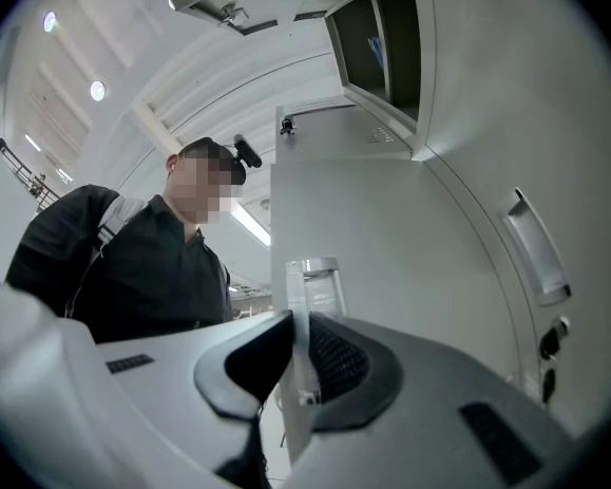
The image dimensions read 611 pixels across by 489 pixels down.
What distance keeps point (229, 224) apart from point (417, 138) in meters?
2.757

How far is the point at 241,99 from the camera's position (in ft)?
3.617

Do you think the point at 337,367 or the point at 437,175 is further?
the point at 437,175

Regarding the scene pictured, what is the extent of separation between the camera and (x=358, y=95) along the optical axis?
334mm

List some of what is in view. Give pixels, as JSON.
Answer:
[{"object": "pale grey sheet-metal locker door", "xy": [397, 242]}, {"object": "recessed handle", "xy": [534, 250]}]

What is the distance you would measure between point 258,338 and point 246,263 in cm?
398.8

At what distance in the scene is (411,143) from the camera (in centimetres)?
22.6

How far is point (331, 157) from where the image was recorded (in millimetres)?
247

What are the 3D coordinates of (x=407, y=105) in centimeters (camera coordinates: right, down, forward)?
(25.4, -34.4, 27.3)

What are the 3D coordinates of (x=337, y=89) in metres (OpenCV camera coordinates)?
(0.297, -1.475, 1.124)

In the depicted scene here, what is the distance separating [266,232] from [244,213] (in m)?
0.508

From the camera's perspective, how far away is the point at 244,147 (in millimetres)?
328

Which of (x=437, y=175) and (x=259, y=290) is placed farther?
(x=259, y=290)

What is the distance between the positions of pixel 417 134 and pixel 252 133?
173.3cm

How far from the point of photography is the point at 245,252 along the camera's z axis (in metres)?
3.371

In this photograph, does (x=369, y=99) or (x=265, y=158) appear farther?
(x=265, y=158)

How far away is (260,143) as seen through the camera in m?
1.530

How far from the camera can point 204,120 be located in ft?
3.875
